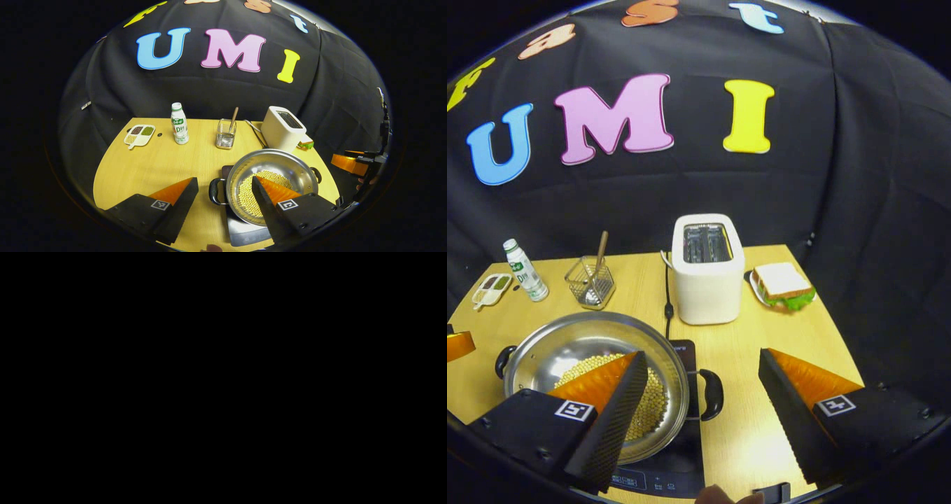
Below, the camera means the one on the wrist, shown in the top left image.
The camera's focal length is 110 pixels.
Input: please estimate depth for the bottle @ (179, 122)
Measure in inches.
Output: Depth: 16.0 in.
Input: distance camera pixel (193, 59)
Measure in inches.
Output: About 18.8 in from the camera.
Input: Is the distance from the camera to pixel (151, 175) greater than the distance to pixel (216, 46)? Write 1 for yes and 0 for no.
Output: 0
